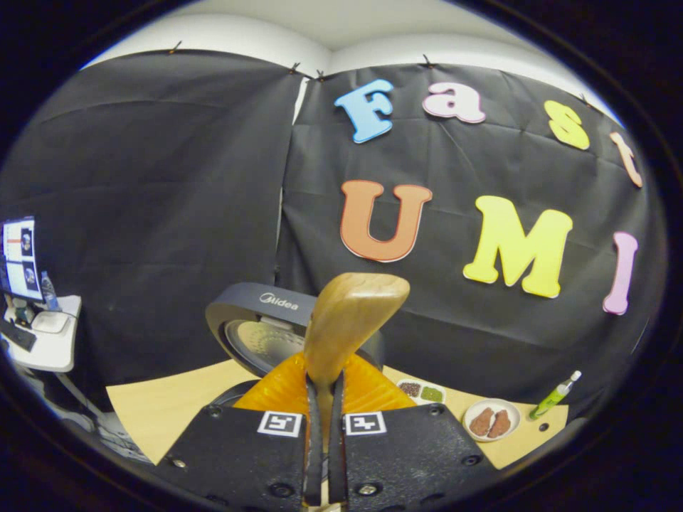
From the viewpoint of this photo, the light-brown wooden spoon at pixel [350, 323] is 85 mm away.
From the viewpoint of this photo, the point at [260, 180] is 779 mm away.
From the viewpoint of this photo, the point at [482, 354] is 571 mm away.
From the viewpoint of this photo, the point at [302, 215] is 816 mm away.
